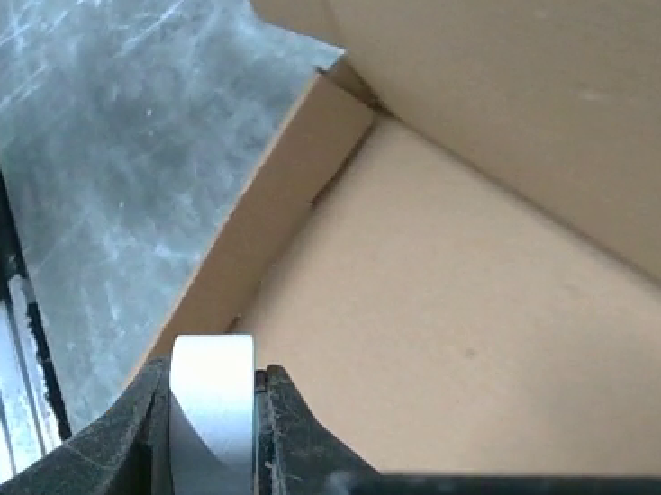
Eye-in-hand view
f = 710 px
Query: Is the gap between the camera and the point at 651,411 smaller than 8 centimetres?
Result: nope
Query: Is the gap between the camera and the point at 267,162 smaller than 50 centimetres?
Result: yep
Query: Is the gap between the camera and the point at 134,341 smaller than 20 centimetres?
Result: nope
